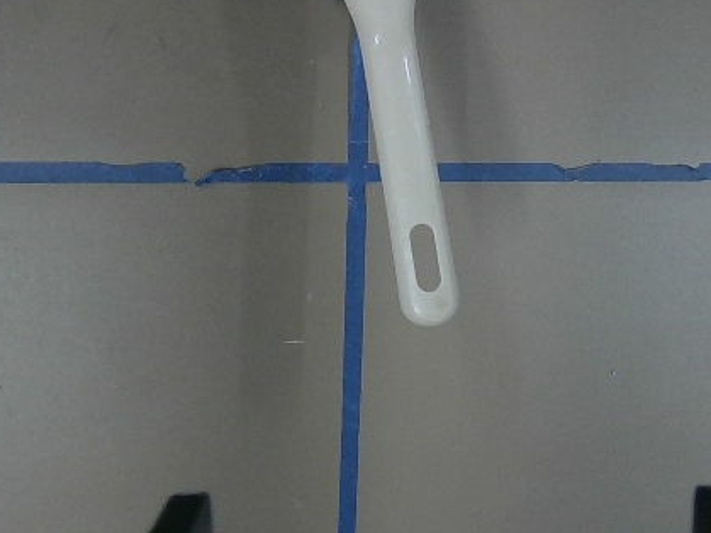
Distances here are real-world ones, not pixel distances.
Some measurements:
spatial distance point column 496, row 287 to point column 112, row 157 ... 8.1 in
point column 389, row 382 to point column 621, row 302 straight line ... 5.4 in
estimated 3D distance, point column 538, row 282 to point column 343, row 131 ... 5.3 in
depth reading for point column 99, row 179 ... 14.9 in
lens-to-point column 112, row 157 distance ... 14.8 in
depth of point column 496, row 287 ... 16.6 in
